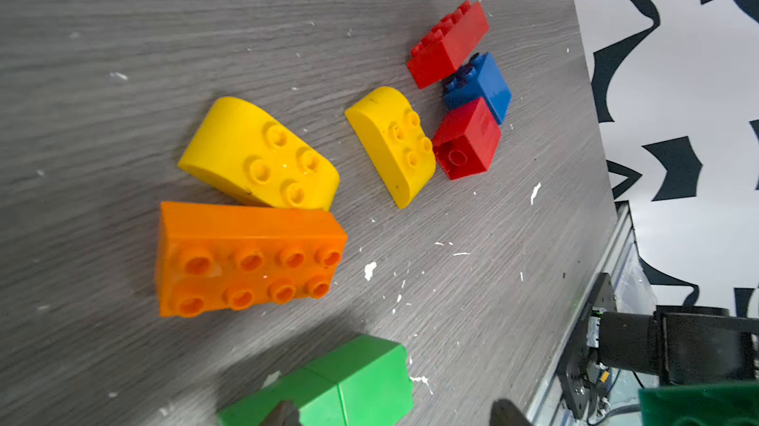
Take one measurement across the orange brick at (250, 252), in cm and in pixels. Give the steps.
Actual size ~ 3.5 cm
Edges: (248, 306), (253, 207)
Size in the image = sqrt((253 - 248)**2 + (306 - 207)**2) = 99 px
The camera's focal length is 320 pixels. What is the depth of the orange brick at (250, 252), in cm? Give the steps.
Distance = focal length * actual size / size in the image = 320 * 3.5 / 99 = 11.3 cm
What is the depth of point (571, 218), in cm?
41.0
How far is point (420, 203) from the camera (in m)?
0.217
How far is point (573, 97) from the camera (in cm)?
44.6
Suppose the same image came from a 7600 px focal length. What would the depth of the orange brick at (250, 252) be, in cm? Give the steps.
Distance = focal length * actual size / size in the image = 7600 * 3.5 / 99 = 268.7 cm
